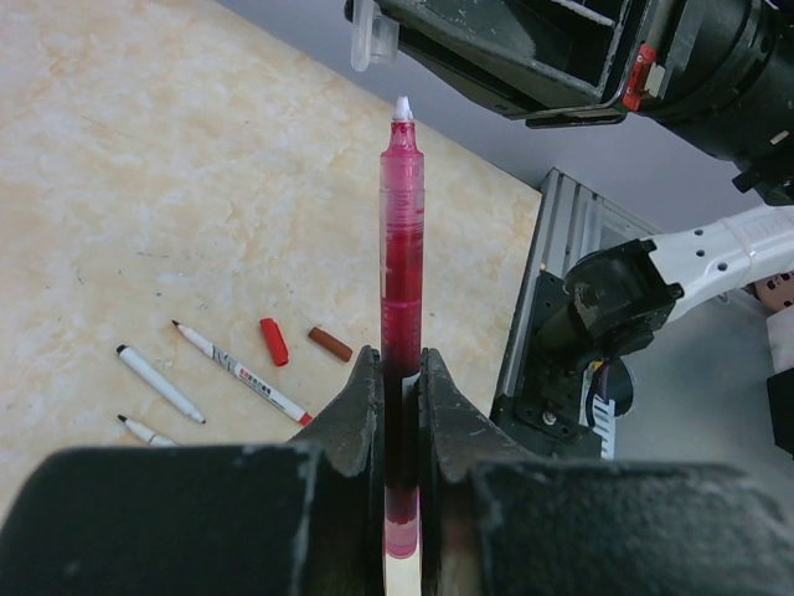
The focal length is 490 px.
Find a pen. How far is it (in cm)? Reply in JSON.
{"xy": [128, 354], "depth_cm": 35.3}
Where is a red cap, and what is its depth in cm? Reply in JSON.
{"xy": [271, 332], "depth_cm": 40.5}
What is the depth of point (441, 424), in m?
0.089
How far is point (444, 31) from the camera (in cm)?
13.7
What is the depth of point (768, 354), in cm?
67.4
